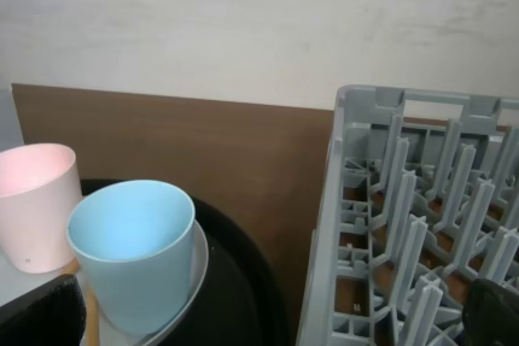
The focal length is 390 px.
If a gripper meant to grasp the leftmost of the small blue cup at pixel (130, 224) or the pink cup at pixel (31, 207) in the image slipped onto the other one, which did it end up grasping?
the small blue cup
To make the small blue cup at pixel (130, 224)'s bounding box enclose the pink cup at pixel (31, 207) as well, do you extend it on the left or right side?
left
